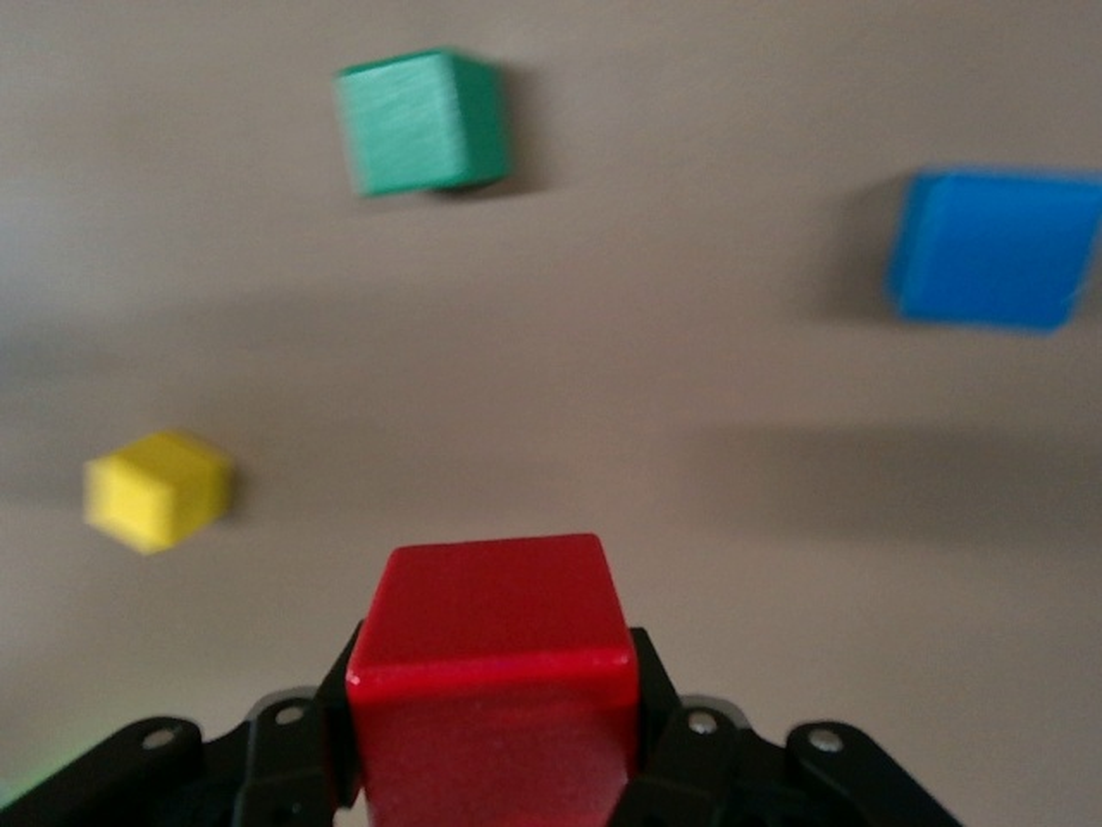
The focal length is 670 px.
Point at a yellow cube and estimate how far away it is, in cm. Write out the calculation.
Position in the image: (159, 490)
Edges: (136, 441), (180, 540)
Size in the image = sqrt((180 - 136)**2 + (540 - 441)**2) = 108 px
Actual size ~ 6.8 cm
Distance from the camera = focal length * actual size / size in the image = 670 * 6.8 / 108 = 42.2 cm
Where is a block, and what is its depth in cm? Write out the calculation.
Position in the image: (491, 684)
Edges: (346, 680), (637, 680)
Size in the image = 637 - 346 = 291 px
Actual size ~ 5.1 cm
Distance from the camera = focal length * actual size / size in the image = 670 * 5.1 / 291 = 11.7 cm
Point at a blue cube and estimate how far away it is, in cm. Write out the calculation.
Position in the image: (992, 248)
Edges: (988, 324), (1001, 172)
Size in the image = sqrt((1001 - 988)**2 + (324 - 172)**2) = 153 px
Actual size ~ 4.9 cm
Distance from the camera = focal length * actual size / size in the image = 670 * 4.9 / 153 = 21.5 cm
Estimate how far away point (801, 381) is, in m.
0.30
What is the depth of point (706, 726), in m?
0.11
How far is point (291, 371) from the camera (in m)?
0.38
